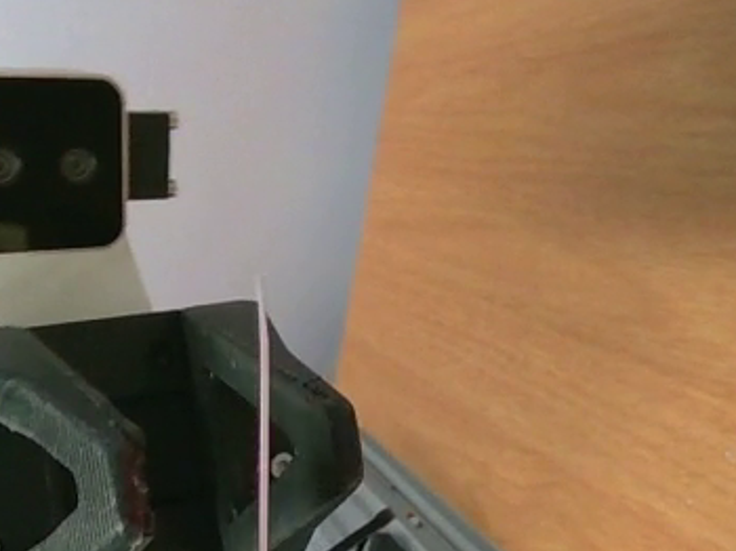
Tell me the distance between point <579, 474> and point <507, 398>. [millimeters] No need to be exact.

Approximately 67 mm

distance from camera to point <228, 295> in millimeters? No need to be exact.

Approximately 684 mm

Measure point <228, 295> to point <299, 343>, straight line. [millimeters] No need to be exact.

Approximately 79 mm

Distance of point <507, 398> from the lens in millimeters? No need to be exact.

Approximately 432 mm

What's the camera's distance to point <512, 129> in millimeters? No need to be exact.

Approximately 460 mm

